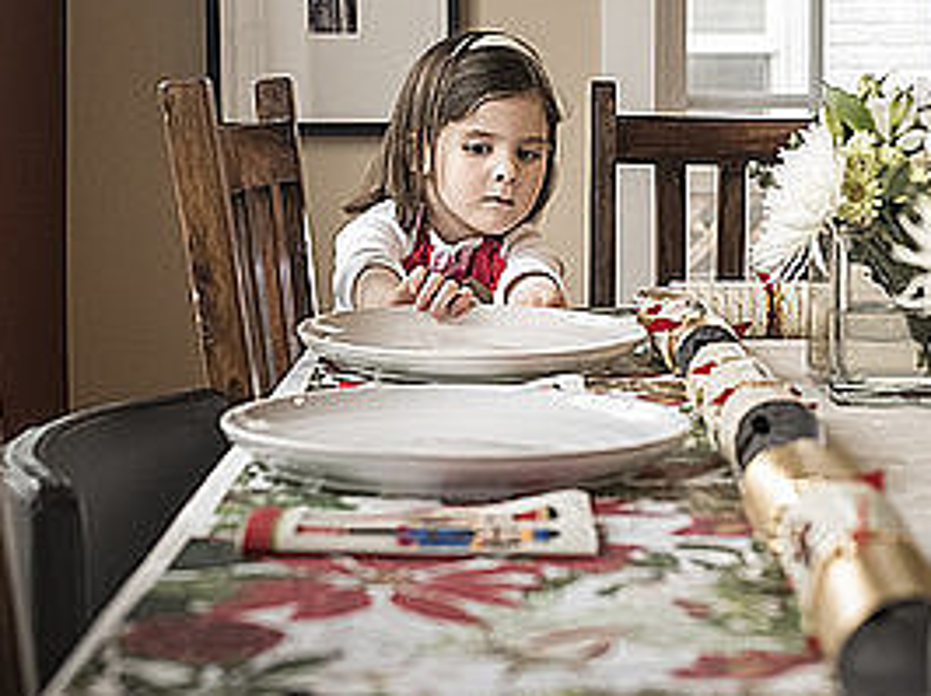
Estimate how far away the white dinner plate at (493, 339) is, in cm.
191.2
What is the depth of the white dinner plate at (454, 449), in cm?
140.4
